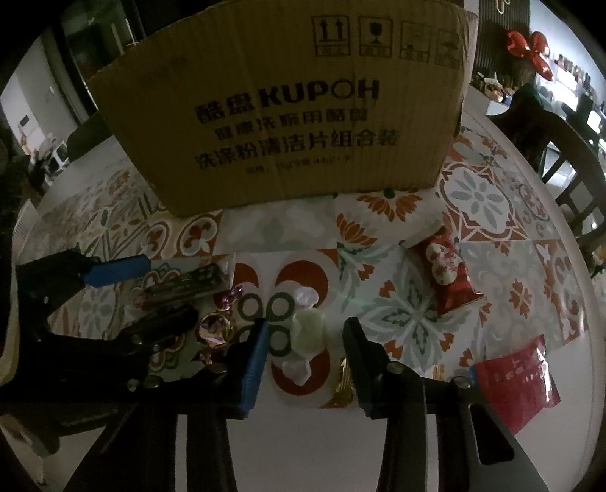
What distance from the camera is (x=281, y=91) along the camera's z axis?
0.099 m

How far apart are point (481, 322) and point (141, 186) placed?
14.71 inches

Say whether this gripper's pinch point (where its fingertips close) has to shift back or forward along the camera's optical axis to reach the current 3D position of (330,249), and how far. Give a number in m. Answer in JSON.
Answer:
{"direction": "forward", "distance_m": 0.025}

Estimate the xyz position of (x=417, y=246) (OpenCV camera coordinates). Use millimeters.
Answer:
(73, -9, 142)

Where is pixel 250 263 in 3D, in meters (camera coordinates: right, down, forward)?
(-0.038, 0.002, 0.156)

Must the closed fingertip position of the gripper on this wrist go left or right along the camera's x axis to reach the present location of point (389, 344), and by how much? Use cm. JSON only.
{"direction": "right", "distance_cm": 4.5}

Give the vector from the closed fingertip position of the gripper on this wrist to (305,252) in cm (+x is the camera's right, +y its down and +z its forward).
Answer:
(-0.2, -4.2, 2.6)

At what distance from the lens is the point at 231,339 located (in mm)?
121

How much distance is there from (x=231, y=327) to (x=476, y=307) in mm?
152

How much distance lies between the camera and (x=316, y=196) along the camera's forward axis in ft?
0.585

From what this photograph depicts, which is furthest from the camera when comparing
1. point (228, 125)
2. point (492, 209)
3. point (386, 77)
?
point (492, 209)

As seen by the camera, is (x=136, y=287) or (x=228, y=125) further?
(x=136, y=287)

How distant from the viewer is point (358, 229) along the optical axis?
6.24 inches

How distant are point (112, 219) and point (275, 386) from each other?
0.276m

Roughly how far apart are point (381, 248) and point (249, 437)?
143 millimetres

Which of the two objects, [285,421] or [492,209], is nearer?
[285,421]

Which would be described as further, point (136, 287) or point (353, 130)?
point (136, 287)

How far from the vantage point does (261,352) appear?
0.100 metres

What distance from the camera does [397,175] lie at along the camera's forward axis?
0.514 feet

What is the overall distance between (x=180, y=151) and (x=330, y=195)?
0.380 feet

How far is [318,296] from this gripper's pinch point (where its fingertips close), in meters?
0.019

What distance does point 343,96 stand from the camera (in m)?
0.102

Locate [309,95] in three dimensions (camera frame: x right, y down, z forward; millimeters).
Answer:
(1, -87, 102)

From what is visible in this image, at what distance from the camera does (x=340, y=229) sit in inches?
6.32

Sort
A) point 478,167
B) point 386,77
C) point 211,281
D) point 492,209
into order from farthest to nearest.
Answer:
point 478,167, point 492,209, point 211,281, point 386,77

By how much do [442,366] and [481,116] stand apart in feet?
1.269

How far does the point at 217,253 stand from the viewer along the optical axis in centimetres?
16.4
